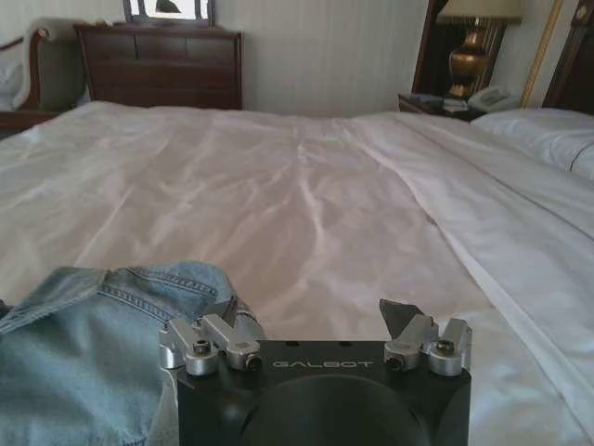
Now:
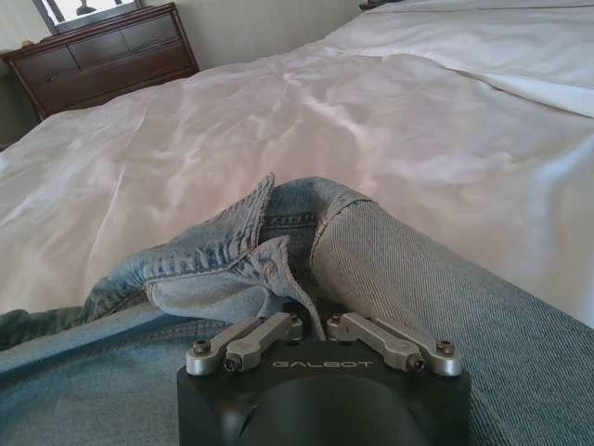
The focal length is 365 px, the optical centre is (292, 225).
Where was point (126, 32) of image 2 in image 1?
[190, 42]
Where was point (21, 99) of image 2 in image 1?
[76, 65]
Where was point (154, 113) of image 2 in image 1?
[178, 141]
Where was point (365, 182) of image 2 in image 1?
[300, 282]
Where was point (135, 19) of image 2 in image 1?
[202, 35]
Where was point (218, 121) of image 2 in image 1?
[224, 173]
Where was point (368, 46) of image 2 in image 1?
[375, 149]
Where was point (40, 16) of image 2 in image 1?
[121, 1]
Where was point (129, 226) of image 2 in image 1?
[113, 249]
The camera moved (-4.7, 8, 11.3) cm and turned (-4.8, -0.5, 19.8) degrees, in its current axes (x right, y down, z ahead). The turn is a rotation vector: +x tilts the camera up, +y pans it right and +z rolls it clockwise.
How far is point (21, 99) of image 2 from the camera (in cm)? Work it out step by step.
Match in image 1: (76, 65)
Lens distortion: small
With the camera's turn undone = (76, 65) rotated by (4.8, 0.5, -19.8) degrees = (26, 115)
Disparity in y = 115 - 99 = 16 px
Pixels from centre = 115 - 225 = -110 px
Depth = (focal length × move down - pixels from centre × move ahead) / disparity = (365 × 8 - (-110) × 11.3) / 16 = (2920 - (-1243)) / 16 = 4163 / 16 = 260.2 cm
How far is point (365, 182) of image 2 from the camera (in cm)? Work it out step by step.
Match in image 1: (300, 282)
Lens distortion: small
With the camera's turn undone = (300, 282) rotated by (4.8, 0.5, -19.8) degrees = (317, 245)
Disparity in y = 245 - 182 = 63 px
Pixels from centre = 245 - 225 = 20 px
Depth = (focal length × move down - pixels from centre × move ahead) / disparity = (365 × 8 - 20 × 11.3) / 63 = (2920 - 226) / 63 = 2694 / 63 = 42.8 cm
